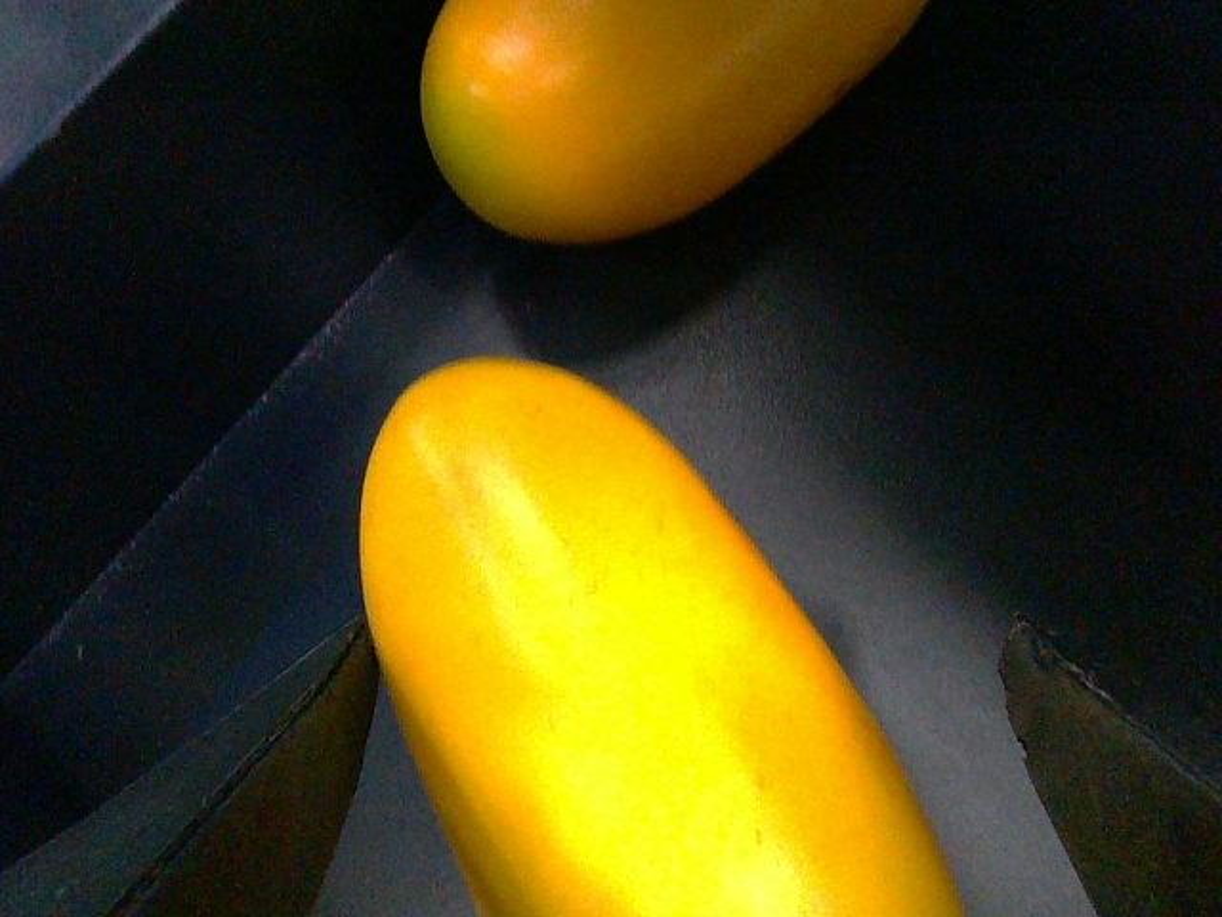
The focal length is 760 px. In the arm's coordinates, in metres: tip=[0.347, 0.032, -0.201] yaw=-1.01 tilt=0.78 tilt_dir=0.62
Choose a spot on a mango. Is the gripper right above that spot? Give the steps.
Mango: pixel (613, 669)
Going straight down, the gripper lands at: (671, 638)
Error right in the image ≈ -0.006 m
Error up in the image ≈ -0.004 m
Image right, in the arm's axes = (cos(yaw), sin(yaw)) = (cos(-1.01), sin(-1.01)) = (0.532, -0.847)
Image up, in the arm's axes = (-sin(yaw), cos(yaw)) = (0.847, 0.532)
Move = error right * image right + error up * image up = -0.006 * (0.532, -0.847) + (-0.004) * (0.847, 0.532) = (-0.007, 0.003) m
Target = tip + move = (0.347, 0.032) + (-0.007, 0.003) = (0.340, 0.035) m
Length of the move = sqrt((-0.007)^2 + 0.003^2) = 0.008 m
Lined up (within 0.02 m)? 0.008 < 0.02, so yes
